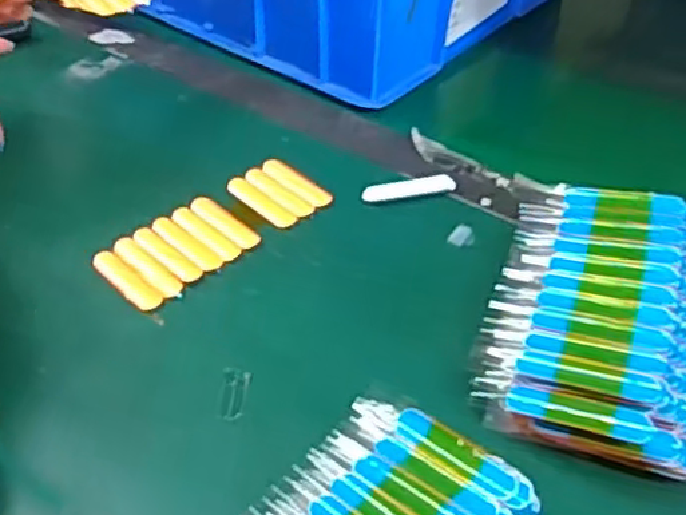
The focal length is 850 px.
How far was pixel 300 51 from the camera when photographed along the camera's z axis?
68.1 cm

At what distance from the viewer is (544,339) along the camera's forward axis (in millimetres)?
444

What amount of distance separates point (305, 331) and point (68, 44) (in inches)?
15.98

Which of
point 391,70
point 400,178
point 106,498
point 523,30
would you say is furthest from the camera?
point 523,30

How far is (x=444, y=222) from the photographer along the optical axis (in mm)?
560

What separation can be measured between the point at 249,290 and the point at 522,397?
170 millimetres

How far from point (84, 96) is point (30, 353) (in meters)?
0.281

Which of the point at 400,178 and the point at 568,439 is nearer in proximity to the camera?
the point at 568,439

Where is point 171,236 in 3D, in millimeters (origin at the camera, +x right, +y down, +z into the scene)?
(-112, -14, 543)

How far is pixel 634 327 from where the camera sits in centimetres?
44.1

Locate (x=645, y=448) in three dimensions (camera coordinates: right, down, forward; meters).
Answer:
(0.132, 0.084, 0.416)

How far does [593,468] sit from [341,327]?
0.475 feet

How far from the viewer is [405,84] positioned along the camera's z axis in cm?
68.8

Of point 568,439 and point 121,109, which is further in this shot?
point 121,109

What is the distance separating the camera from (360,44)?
2.072ft

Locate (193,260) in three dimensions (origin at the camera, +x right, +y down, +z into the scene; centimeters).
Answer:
(-9.4, 0.2, 52.6)

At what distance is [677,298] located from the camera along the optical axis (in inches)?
18.21

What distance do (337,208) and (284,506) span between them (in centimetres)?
22.6

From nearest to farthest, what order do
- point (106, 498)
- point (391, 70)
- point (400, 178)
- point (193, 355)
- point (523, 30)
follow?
1. point (106, 498)
2. point (193, 355)
3. point (400, 178)
4. point (391, 70)
5. point (523, 30)

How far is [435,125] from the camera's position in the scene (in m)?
0.761

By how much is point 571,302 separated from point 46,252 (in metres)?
0.317

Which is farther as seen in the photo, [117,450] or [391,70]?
[391,70]

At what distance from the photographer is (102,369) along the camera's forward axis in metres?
0.467
